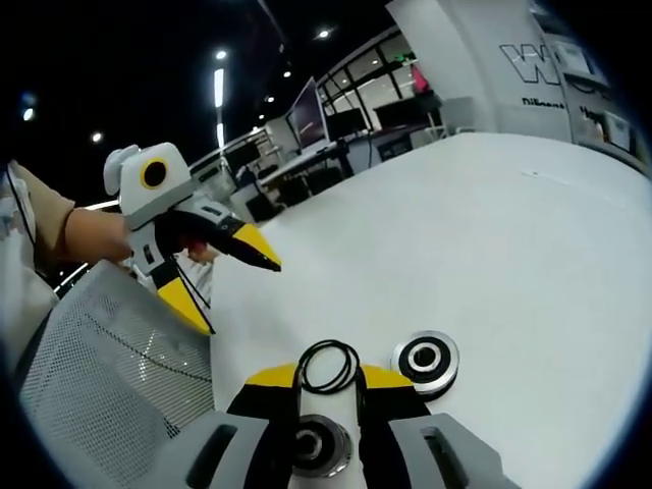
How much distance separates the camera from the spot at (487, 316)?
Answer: About 4.9 in.
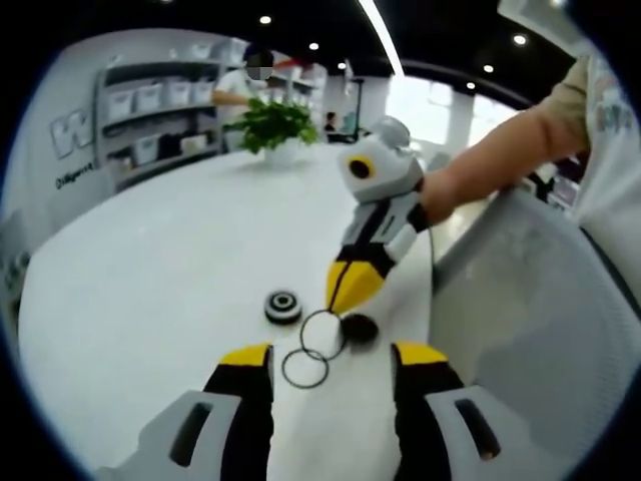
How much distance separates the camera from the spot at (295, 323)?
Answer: About 8.9 in.
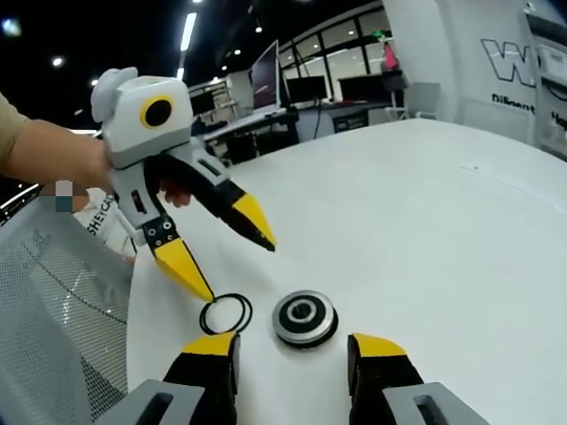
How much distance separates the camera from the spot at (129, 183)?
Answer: About 5.5 in.
